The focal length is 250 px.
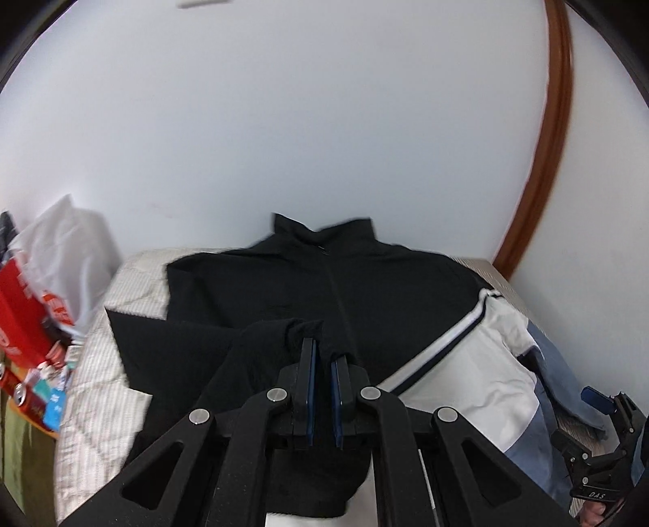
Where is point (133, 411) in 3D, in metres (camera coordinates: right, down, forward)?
(-0.205, 0.145, 0.186)

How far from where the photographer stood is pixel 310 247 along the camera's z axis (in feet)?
1.45

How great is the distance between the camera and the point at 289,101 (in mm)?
312

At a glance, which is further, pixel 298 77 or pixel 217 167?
pixel 217 167

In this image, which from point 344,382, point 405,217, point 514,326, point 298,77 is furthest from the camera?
point 405,217

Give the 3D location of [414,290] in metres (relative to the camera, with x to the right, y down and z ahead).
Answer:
(0.161, 0.019, 0.410)

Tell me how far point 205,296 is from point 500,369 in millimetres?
440

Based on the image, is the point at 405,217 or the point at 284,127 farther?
the point at 405,217

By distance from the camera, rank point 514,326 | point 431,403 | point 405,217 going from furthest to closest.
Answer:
point 405,217 > point 514,326 > point 431,403

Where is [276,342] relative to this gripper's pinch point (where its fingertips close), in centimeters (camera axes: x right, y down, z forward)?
(-2.6, 0.2, 1.3)

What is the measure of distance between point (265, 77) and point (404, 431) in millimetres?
428

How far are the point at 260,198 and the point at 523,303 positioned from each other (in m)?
0.63

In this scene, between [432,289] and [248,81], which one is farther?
[432,289]

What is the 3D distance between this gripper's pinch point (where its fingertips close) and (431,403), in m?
0.21

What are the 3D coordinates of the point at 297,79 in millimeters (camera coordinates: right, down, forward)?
(-35, -308, 290)

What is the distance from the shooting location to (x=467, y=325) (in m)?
0.35

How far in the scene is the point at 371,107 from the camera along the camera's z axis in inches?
13.24

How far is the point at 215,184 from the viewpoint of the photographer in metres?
0.37

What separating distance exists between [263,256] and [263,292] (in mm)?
79

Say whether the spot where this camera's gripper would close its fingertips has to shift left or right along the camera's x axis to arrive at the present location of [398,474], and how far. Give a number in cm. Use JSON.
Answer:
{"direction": "right", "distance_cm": 1.8}

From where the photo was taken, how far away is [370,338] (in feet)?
1.06

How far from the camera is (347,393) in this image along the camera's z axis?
0.256ft

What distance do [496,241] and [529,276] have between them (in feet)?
0.48

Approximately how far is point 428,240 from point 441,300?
0.19 m

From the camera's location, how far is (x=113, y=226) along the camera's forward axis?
36.3 cm

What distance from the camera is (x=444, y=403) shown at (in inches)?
9.71

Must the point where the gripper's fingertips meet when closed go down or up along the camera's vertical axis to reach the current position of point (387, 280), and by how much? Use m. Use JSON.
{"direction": "up", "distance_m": 0.033}
